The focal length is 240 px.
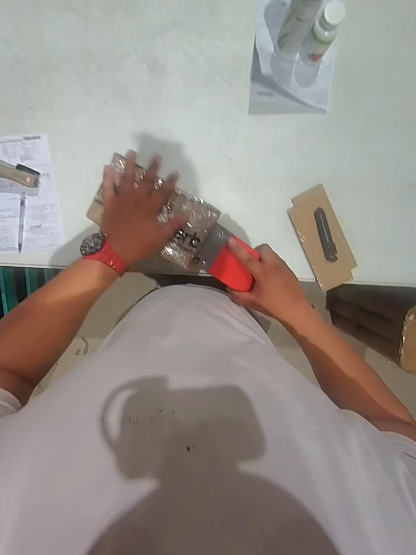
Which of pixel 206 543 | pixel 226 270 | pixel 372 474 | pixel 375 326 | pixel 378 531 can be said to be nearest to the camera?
pixel 206 543

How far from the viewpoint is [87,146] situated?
63.9cm

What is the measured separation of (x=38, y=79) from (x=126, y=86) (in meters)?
0.219

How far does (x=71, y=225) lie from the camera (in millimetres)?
665

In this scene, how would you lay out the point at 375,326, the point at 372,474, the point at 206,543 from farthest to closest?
the point at 375,326 → the point at 372,474 → the point at 206,543

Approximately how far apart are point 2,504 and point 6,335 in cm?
22.7

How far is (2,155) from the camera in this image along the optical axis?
641mm

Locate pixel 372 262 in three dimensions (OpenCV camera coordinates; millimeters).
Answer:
(486, -45, 719)

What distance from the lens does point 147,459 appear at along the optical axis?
16.0cm

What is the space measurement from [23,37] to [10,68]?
0.084 m

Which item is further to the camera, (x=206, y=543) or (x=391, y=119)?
(x=391, y=119)

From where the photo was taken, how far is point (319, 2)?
1.620ft

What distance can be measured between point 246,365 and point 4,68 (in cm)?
89.9

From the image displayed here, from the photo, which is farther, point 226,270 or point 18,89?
point 18,89

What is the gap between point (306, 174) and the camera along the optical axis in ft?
2.181

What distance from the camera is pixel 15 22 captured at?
60.5 cm

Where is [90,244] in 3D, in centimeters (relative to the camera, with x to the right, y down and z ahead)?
(-17.1, -4.8, 35.5)

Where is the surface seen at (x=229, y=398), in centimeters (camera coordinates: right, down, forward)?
(1.9, 10.6, 21.3)

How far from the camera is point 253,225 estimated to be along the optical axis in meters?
0.667

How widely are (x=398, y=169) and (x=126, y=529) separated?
2.981 feet

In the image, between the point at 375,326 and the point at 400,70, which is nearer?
the point at 400,70

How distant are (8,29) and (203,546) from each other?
1021 millimetres

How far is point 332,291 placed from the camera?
1431 mm
